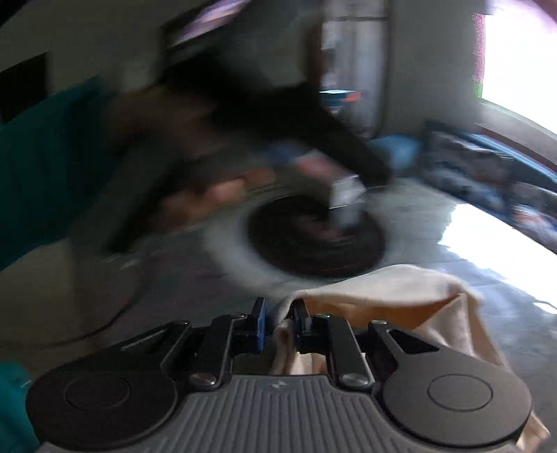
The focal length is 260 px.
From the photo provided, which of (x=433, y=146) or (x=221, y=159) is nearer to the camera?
(x=221, y=159)

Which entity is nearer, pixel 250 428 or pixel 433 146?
pixel 250 428

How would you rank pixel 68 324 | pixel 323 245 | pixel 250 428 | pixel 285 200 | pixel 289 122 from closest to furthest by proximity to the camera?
pixel 250 428 < pixel 289 122 < pixel 68 324 < pixel 323 245 < pixel 285 200

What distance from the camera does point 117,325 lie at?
0.237 m

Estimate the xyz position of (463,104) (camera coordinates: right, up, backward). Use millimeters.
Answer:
(1339, 985, -1322)

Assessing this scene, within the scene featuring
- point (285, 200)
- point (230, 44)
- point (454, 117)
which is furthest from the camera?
point (454, 117)

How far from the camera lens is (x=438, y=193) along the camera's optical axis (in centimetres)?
51.9

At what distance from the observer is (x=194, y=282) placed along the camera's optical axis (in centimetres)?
29.7

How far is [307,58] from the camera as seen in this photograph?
1.966 m

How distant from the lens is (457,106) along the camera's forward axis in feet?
4.466

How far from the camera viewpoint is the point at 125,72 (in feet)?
8.478

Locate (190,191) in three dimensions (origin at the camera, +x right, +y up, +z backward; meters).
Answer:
(-0.051, 0.029, -0.143)

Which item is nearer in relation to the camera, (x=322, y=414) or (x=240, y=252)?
(x=322, y=414)

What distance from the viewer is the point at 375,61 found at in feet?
10.778

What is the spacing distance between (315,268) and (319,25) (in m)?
2.492

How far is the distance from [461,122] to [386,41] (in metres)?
0.847

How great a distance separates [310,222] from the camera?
1.356ft

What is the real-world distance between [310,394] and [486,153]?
6.161 ft

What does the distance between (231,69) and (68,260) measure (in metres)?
0.397

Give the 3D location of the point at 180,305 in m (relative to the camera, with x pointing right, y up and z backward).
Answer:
(-0.109, -0.072, -0.268)

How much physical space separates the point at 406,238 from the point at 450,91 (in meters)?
1.791

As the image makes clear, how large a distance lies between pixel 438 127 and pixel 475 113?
0.344m

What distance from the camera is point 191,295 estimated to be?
0.923 feet
